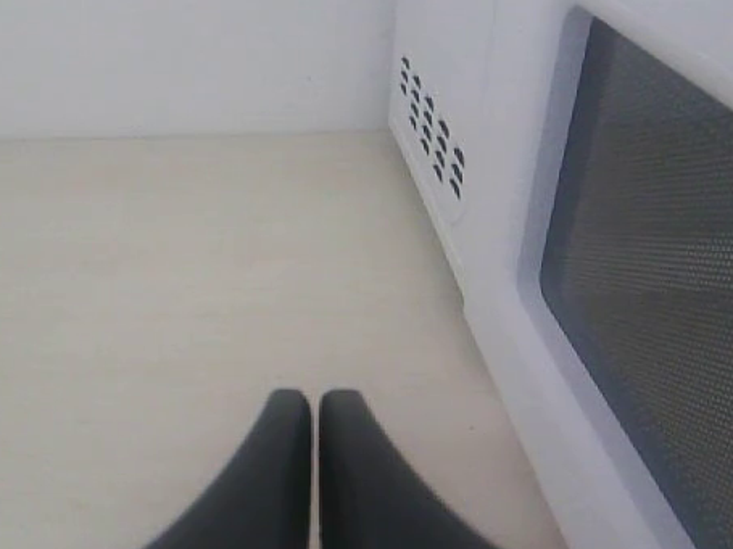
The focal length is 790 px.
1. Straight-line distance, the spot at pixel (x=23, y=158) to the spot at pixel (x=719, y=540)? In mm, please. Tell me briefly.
Best guess: 557 millimetres.
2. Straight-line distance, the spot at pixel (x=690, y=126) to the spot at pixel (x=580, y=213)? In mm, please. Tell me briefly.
Best guess: 80 millimetres.
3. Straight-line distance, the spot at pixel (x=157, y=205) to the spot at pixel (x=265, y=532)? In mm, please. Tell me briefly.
Best guess: 512 millimetres.
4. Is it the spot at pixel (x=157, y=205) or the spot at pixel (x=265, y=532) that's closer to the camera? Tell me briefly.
the spot at pixel (x=265, y=532)
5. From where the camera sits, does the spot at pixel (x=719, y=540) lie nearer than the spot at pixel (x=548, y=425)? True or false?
True.
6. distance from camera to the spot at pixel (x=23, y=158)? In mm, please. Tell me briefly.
Estimated at 615 millimetres.
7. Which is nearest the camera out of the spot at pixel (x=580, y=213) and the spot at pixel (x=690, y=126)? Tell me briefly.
Going with the spot at pixel (x=690, y=126).
